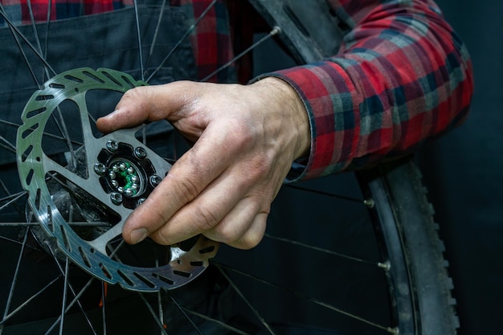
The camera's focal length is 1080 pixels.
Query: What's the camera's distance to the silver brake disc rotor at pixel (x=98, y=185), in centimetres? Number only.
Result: 72.7
